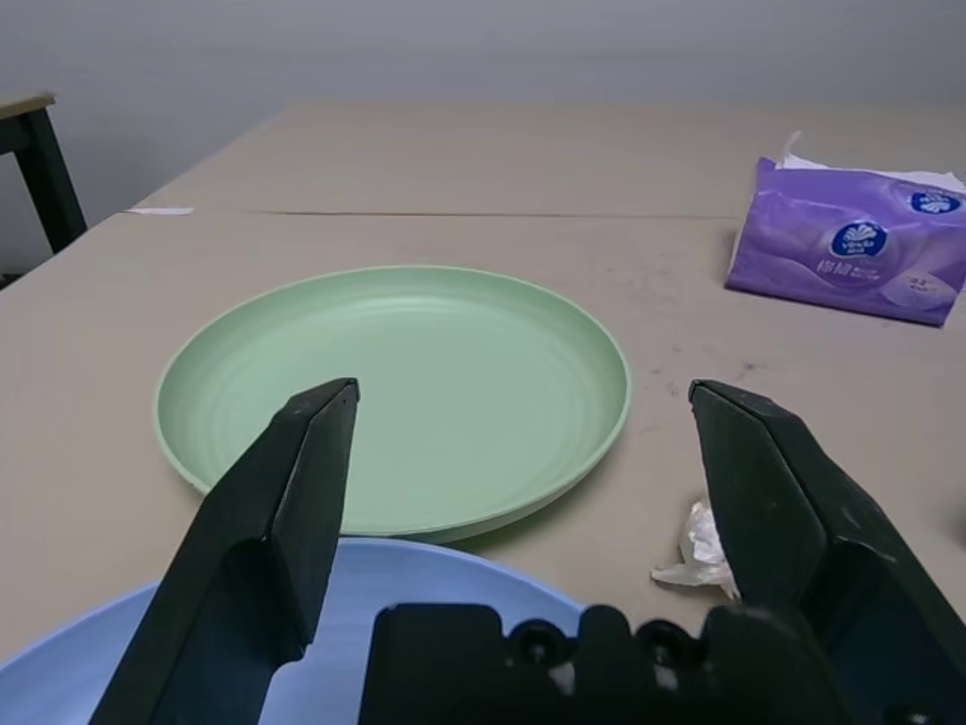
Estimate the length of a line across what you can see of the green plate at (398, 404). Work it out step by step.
True size: about 17.8 cm
Edge pixels: (156, 404), (628, 404)
Size in the image = 628 - 156 = 472 px
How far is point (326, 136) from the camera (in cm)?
73.8
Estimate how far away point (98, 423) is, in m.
0.245
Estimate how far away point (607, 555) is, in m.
0.193
